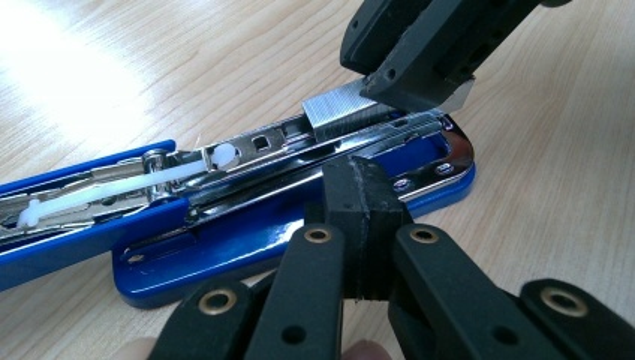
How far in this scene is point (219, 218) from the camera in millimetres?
101

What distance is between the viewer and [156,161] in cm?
9.7

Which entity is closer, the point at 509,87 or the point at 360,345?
the point at 360,345

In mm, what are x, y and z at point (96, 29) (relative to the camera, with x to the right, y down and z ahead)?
(-132, -90, 192)

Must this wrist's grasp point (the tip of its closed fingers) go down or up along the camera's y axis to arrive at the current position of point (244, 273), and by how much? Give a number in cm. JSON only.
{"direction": "down", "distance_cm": 2.9}

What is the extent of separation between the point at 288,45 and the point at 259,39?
0.018 metres

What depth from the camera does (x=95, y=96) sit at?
15.9 centimetres

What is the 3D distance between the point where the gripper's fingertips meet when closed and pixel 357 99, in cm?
2.9

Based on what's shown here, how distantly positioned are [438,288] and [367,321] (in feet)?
0.197

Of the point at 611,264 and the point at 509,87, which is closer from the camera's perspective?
the point at 611,264

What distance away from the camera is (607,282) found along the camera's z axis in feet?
0.358

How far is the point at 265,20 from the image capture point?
0.647ft

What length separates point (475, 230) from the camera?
0.120m

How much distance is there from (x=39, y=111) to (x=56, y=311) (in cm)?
10.2

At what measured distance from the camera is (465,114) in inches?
6.01

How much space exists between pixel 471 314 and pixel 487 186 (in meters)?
0.099

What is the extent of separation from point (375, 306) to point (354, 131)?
5.8 centimetres

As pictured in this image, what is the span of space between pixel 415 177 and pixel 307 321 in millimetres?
81

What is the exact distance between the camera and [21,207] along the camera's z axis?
8.8 centimetres

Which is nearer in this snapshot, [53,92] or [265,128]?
[265,128]

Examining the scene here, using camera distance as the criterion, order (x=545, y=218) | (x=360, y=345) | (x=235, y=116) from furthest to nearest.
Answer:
(x=235, y=116) > (x=545, y=218) > (x=360, y=345)

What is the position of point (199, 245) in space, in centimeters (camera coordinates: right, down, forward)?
(-3.8, 2.1, 10.5)

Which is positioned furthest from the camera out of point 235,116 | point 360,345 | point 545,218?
point 235,116

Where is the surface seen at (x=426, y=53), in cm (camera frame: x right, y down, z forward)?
(2.6, -3.1, 7.8)

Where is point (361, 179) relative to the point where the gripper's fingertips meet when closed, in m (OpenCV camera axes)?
(0.000, -0.002, -0.036)

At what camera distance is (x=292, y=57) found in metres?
0.177

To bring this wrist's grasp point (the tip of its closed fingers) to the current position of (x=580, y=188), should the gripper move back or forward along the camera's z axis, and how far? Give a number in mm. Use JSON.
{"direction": "forward", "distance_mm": 18}
